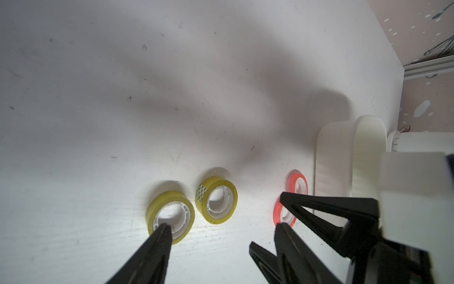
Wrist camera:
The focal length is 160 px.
Question: What's the depth to the tape located at <216, 188>? (Unit: millimeters)
Answer: 184

Question: Does the tape located at <216, 188> fit in 30 millimetres of space side to side? Write 1 for yes and 0 for no.
Answer: 0

